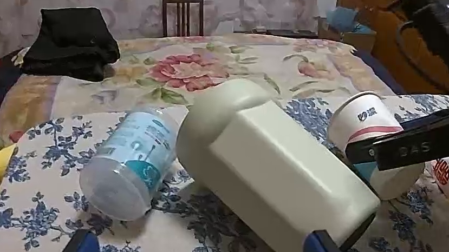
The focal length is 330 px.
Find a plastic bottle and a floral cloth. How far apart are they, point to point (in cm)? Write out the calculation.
Plastic bottle: at (119, 181), depth: about 22.2 cm
Floral cloth: at (155, 72), depth: about 110.6 cm
Difference across the image: about 29.7 cm
Depth difference = 110.6 - 22.2 = 88.4 cm
Straight-line distance = sqrt(difference across the image^2 + depth difference^2) = sqrt(29.7^2 + 88.4^2) = 93.3 cm
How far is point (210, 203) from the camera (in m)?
0.265
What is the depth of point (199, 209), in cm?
26.0
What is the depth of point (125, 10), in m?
1.861
